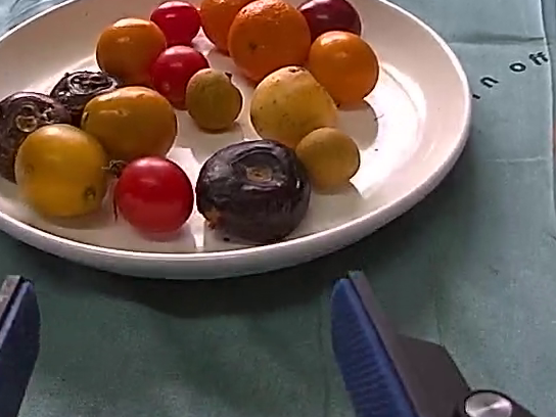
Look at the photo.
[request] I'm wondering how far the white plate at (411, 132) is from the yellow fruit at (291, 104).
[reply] roughly 63 millimetres
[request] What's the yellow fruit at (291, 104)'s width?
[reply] roughly 35 millimetres
